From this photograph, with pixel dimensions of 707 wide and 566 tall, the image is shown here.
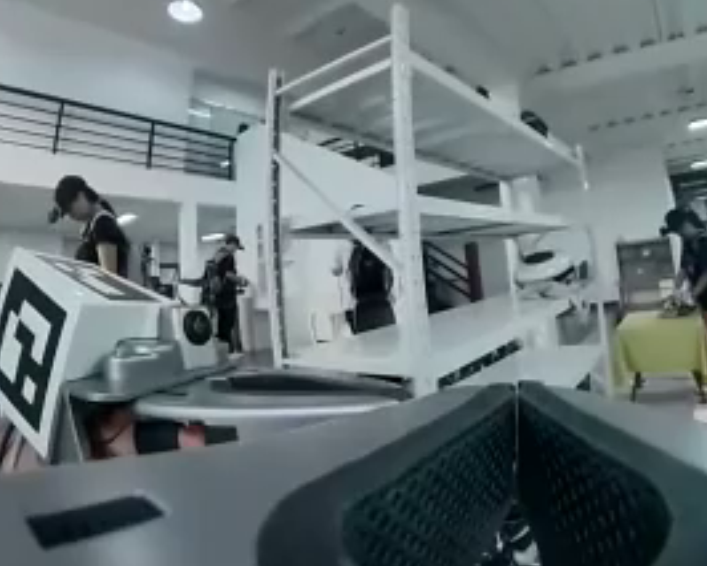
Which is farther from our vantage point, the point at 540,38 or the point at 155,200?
the point at 155,200

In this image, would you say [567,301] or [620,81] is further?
[620,81]

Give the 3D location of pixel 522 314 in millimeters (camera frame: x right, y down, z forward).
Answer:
(685, 155, 1601)

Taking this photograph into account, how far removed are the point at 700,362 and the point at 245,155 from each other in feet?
24.653

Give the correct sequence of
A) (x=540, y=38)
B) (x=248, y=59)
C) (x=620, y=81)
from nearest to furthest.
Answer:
(x=540, y=38), (x=620, y=81), (x=248, y=59)

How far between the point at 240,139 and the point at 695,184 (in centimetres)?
806.1

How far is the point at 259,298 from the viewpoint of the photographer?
21.138ft

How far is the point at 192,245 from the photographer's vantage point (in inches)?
287.67

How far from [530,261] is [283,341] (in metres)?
1.376

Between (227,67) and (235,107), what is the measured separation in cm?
74.6

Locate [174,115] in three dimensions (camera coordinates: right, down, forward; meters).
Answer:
(-3.312, -2.731, 6.987)

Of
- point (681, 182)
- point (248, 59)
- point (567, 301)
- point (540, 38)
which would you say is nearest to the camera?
point (567, 301)

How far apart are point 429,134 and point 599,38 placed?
2014 mm

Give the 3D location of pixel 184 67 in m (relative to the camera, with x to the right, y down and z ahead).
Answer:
(-3.330, -3.671, 7.010)

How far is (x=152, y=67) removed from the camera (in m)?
6.636

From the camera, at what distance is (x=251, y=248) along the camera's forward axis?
6.968 metres

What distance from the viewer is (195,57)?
6.796 m

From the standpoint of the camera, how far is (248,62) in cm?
688.1

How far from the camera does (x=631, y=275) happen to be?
518.0 centimetres

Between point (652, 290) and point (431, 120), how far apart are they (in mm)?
5407

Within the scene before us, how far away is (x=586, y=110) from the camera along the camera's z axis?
3753 millimetres

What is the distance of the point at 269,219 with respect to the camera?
1420 millimetres
